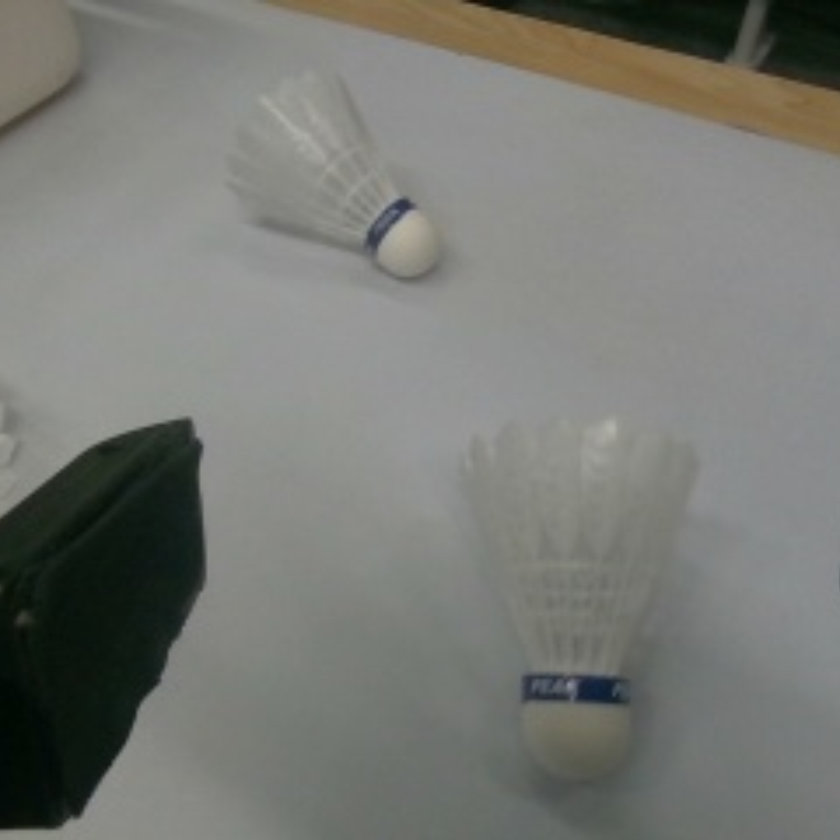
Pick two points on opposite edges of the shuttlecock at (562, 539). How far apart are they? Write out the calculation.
Physical span ≈ 7.1 cm
Edges: (520, 714), (590, 424)
Apparent span = √((590 - 520)² + (714 - 424)²) = 298 px
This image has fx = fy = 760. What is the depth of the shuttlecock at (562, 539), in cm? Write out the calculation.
Depth = focal length · physical span / apparent span = 760 · 7.1 / 298 = 18.1 cm
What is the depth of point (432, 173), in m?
0.342
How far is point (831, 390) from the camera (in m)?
0.264
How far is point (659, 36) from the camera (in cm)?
172.6
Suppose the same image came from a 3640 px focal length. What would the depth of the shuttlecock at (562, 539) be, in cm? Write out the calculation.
Depth = focal length · physical span / apparent span = 3640 · 7.1 / 298 = 86.7 cm
